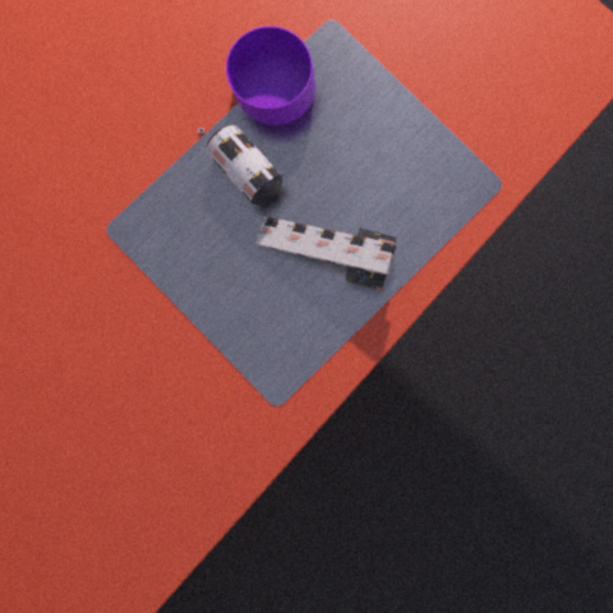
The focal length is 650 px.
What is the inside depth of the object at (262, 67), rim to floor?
Approximately 6.1 centimeters.
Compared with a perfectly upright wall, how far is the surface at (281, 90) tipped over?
Approximately 90°.
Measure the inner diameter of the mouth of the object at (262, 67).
Approximately 13.5 centimeters.
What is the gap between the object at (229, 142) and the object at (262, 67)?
Approximately 3.3 centimeters.
